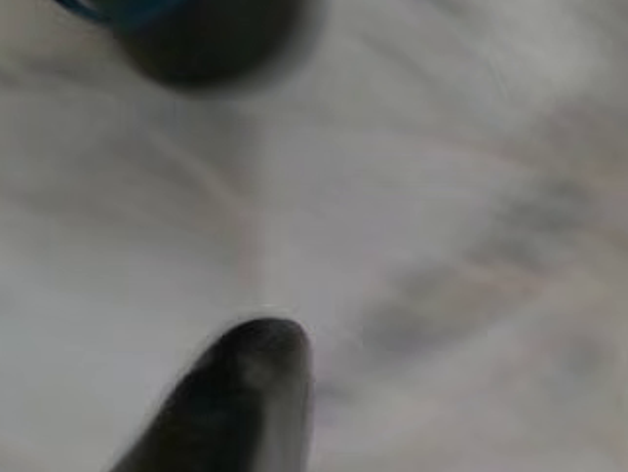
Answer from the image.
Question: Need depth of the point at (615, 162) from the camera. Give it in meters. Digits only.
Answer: 0.837

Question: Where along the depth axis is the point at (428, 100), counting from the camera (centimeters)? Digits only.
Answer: 86.2

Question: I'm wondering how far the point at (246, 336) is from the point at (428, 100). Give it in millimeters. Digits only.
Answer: 803

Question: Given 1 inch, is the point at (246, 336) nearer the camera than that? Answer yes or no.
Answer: no

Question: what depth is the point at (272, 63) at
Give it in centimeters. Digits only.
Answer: 88.4

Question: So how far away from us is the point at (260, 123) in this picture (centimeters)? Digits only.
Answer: 87.3

